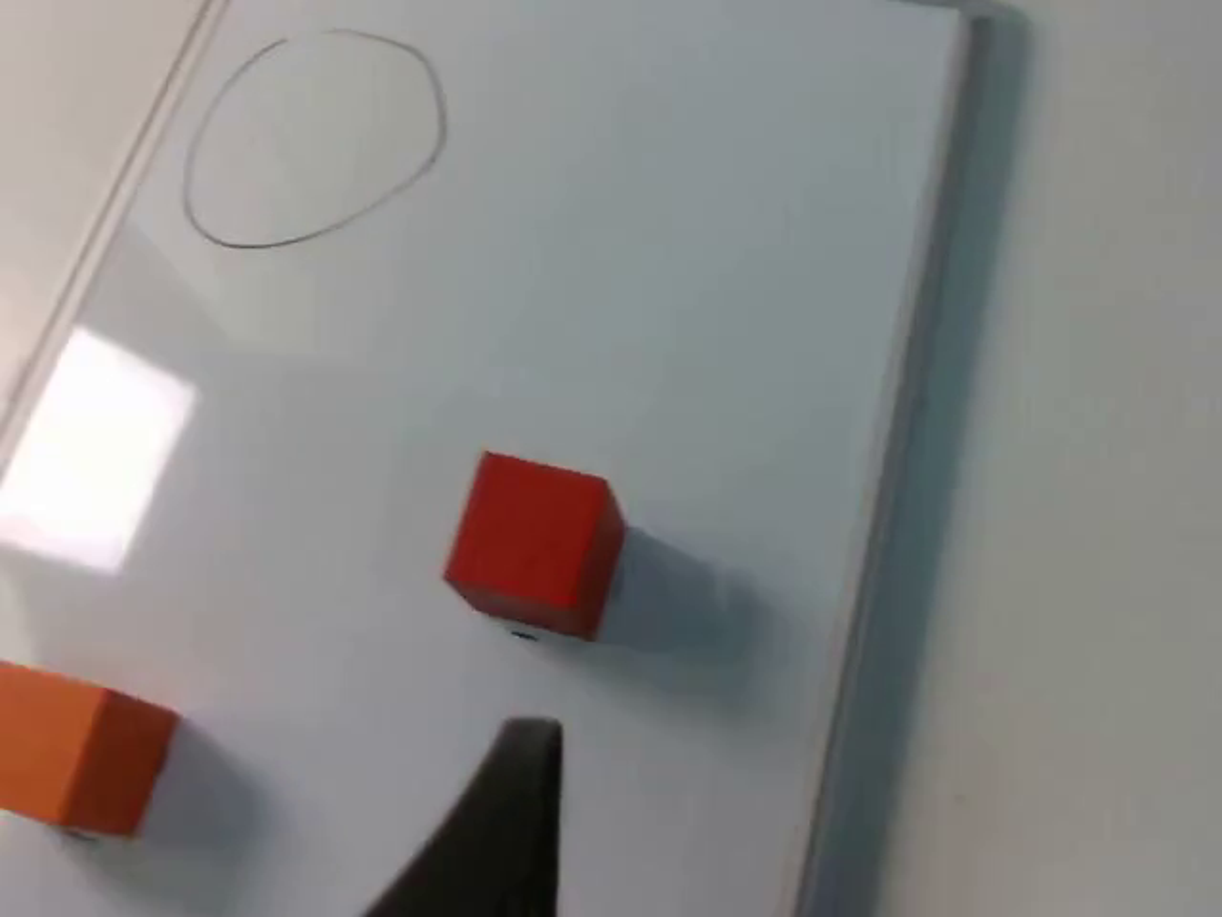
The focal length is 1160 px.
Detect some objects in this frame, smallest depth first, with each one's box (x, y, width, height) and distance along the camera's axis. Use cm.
1. red cube: [445, 453, 181, 187], 40.7 cm
2. orange cube: [0, 663, 178, 174], 41.2 cm
3. whiteboard: [0, 0, 966, 917], 51.2 cm

